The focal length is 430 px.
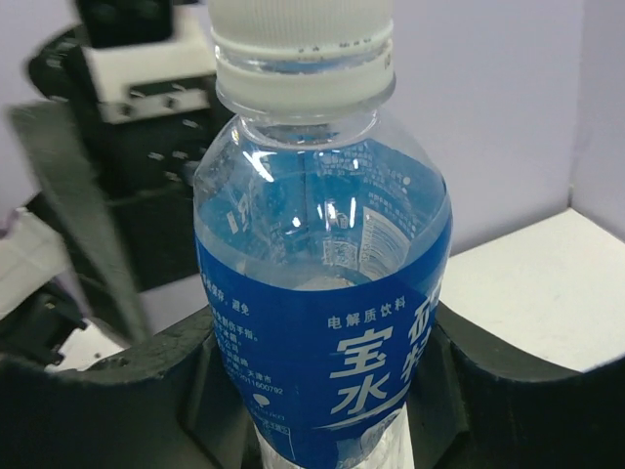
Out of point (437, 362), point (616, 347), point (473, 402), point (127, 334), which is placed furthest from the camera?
point (616, 347)

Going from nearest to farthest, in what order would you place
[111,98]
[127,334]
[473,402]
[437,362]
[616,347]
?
[473,402]
[437,362]
[127,334]
[111,98]
[616,347]

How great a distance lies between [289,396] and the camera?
90 mm

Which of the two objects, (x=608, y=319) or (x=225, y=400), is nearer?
(x=225, y=400)

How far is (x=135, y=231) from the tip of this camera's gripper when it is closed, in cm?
12.0

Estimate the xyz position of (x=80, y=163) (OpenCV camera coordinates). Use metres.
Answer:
(-0.096, -0.029, 0.180)

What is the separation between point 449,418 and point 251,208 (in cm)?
5.7

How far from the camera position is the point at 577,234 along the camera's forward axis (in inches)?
32.47

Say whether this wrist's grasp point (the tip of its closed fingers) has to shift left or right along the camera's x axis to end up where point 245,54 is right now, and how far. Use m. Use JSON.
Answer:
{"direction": "left", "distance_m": 0.017}

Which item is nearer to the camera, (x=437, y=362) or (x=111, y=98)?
(x=437, y=362)

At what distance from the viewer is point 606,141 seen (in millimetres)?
732

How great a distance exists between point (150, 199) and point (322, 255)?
16.4 centimetres

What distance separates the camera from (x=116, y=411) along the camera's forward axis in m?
0.053

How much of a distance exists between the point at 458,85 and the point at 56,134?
0.664 m

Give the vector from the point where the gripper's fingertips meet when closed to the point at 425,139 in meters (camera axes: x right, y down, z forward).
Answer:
(0.194, -0.186, 0.590)

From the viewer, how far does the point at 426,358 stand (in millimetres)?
101

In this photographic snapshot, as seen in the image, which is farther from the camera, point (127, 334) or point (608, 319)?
point (608, 319)

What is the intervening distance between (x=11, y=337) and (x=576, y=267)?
859 mm

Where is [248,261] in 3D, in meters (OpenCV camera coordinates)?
(-0.012, 0.005, 0.079)

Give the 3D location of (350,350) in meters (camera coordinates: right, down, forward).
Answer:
(0.007, 0.023, 0.082)

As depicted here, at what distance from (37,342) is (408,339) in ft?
1.584

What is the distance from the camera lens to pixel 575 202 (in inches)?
34.59

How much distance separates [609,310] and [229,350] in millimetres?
779

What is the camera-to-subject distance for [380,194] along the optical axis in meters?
0.080

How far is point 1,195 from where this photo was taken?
635 mm

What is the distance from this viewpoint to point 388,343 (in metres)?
0.085

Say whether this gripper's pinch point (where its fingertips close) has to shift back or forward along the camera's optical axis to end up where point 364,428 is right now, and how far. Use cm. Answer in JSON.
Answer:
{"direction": "back", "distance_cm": 5.0}
